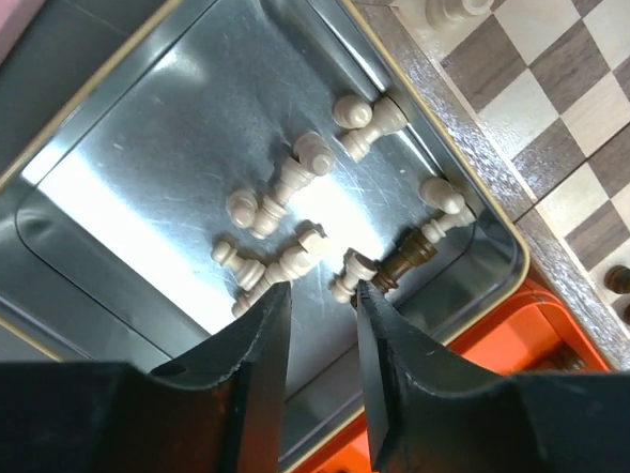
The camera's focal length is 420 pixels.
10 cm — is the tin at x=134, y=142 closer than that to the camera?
No

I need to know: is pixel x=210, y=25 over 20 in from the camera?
No

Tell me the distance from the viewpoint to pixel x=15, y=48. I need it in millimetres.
Approximately 183 mm

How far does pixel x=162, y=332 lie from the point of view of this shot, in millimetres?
Approximately 233 mm

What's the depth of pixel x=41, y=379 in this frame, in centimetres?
Approximately 3.5 cm

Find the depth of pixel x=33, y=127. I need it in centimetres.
Approximately 19.5 cm

